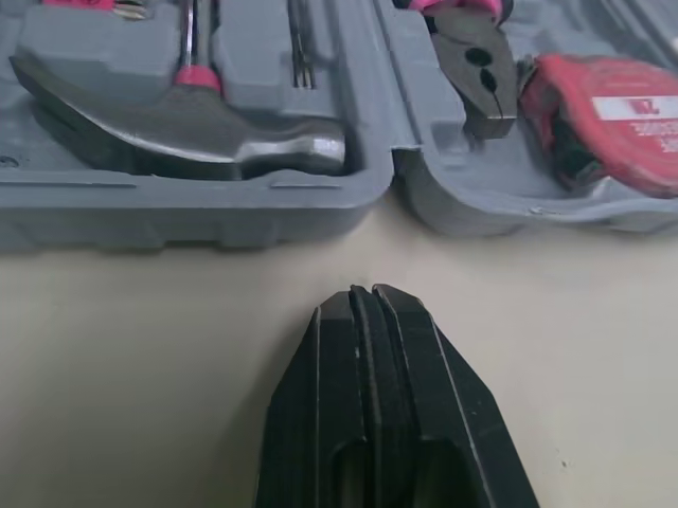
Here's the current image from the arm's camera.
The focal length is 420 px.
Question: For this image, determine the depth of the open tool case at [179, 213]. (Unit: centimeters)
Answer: I'd say 8.5 cm.

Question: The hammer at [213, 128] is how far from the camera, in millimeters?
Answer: Close to 96 mm.

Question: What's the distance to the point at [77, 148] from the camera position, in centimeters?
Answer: The camera is 9.8 cm from the point at [77, 148].

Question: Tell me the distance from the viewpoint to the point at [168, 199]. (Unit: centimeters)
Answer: Somewhere near 8.3 cm.

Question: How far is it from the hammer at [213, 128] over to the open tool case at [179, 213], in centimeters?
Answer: Around 2.4 cm, point to point.

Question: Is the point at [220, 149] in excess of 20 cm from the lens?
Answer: No

